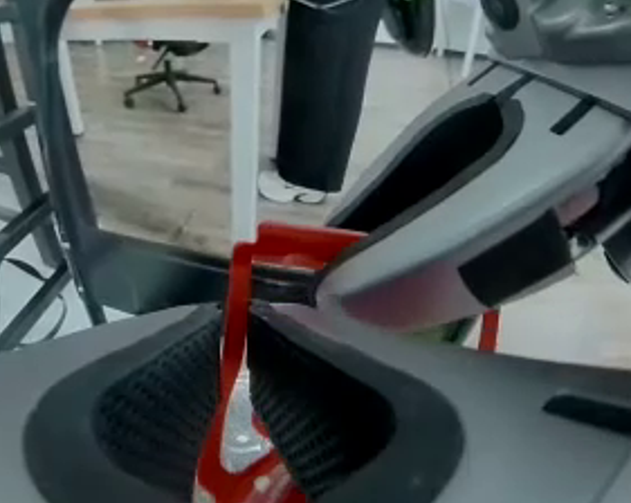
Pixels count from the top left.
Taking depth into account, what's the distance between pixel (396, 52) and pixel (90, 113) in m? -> 3.2 meters.
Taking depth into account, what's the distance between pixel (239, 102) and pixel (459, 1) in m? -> 3.6 meters.
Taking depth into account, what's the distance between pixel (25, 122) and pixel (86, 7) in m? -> 0.3 meters.
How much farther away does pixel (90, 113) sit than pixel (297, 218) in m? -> 0.4 meters.
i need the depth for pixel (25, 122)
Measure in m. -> 0.4 meters.
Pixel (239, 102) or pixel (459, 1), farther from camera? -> Pixel (459, 1).
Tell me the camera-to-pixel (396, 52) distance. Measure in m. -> 3.4 meters.
